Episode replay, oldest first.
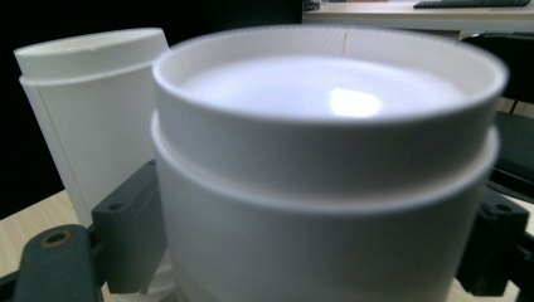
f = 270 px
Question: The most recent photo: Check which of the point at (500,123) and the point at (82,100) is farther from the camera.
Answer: The point at (500,123).

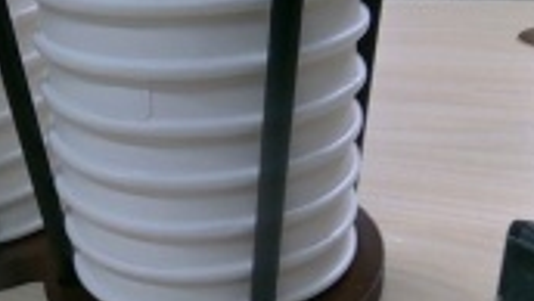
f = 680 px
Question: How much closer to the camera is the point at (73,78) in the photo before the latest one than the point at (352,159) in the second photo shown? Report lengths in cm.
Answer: 8.7 cm.

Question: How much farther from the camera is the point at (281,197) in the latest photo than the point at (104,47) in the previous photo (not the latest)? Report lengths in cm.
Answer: 5.8 cm.

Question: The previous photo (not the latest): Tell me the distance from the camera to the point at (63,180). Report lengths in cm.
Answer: Around 12.3 cm.

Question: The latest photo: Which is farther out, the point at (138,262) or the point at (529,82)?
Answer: The point at (529,82).

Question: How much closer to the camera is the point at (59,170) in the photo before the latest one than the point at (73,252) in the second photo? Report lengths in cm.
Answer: 7.5 cm.

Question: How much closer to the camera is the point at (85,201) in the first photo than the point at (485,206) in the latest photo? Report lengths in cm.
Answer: 13.3 cm.

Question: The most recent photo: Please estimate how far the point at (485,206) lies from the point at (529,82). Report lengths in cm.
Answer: Around 12.9 cm.

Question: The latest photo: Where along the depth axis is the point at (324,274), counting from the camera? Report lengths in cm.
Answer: Around 18.6 cm.

